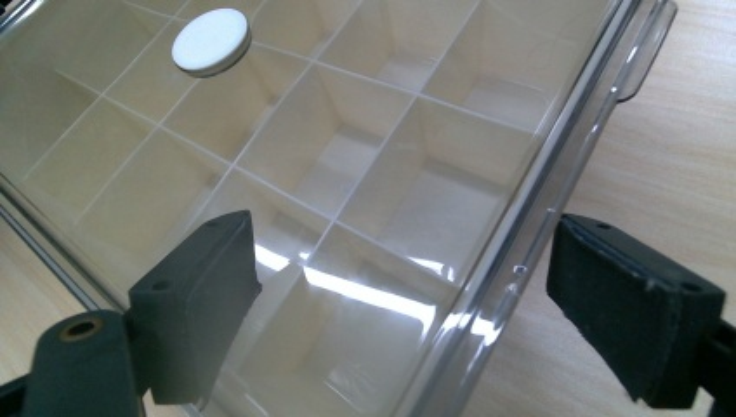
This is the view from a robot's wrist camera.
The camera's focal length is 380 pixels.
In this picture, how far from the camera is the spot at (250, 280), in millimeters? 94 mm, roughly.
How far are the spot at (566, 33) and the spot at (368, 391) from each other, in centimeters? Estimated: 17.7 cm.
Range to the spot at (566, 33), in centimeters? 16.4 cm.
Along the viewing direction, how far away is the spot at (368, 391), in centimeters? I'd estimate 15.9 cm.
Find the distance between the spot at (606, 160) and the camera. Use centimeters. Depth: 17.7 cm.
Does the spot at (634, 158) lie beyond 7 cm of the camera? Yes
